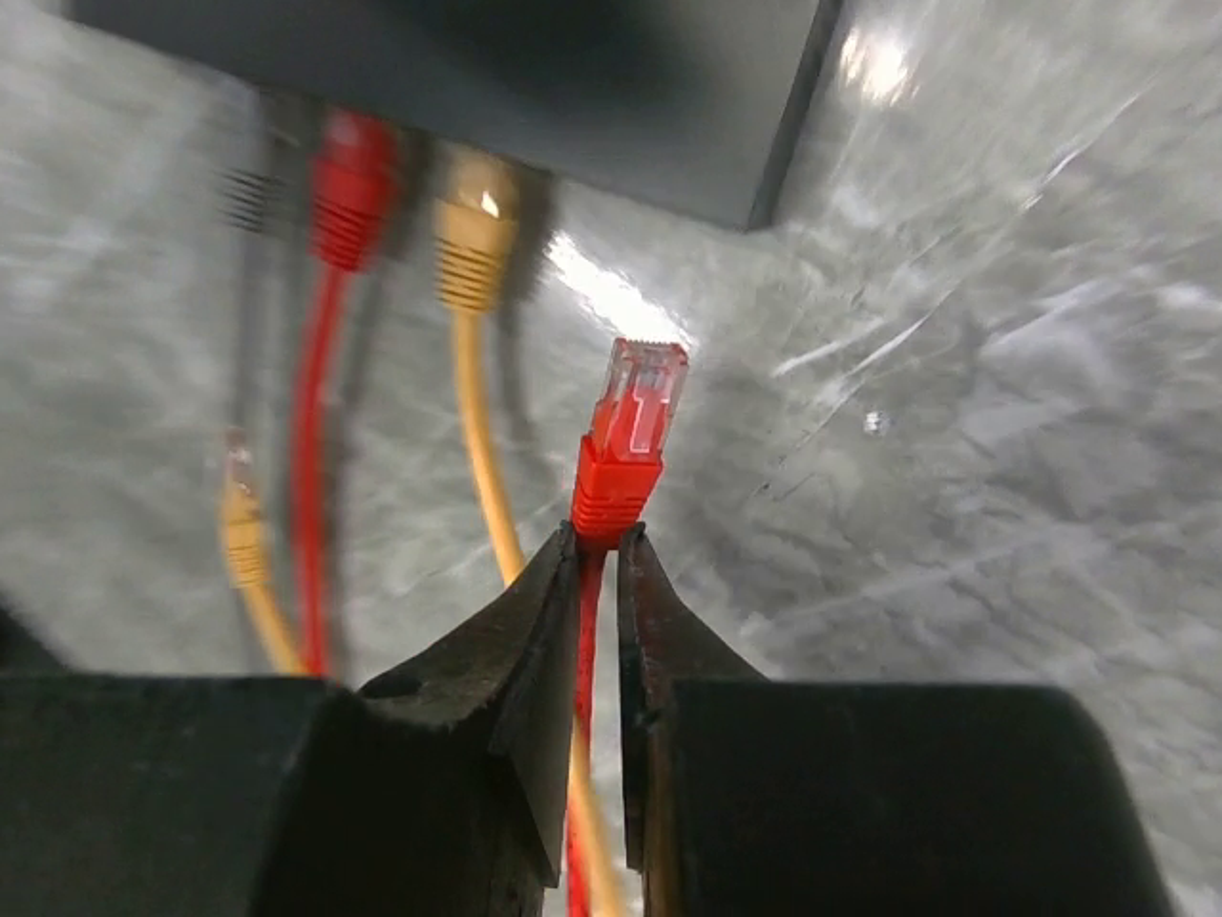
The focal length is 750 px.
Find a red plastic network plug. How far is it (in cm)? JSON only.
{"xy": [621, 447], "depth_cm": 12.9}
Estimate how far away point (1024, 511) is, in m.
0.151
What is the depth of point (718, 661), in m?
0.082
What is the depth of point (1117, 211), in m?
0.131
